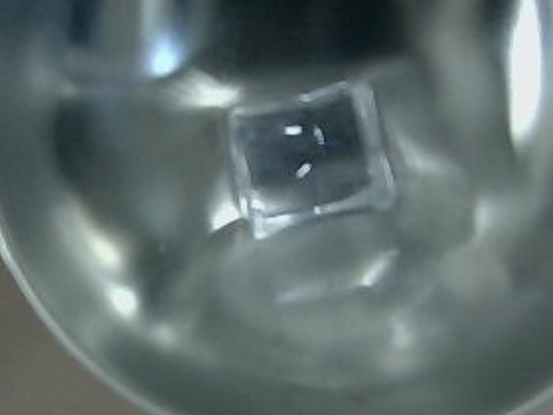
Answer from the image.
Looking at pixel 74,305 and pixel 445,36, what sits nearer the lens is pixel 74,305.
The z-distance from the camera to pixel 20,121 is 14.2 centimetres.
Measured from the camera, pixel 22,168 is 14.1 centimetres away.
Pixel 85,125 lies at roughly 14.6 centimetres from the camera.
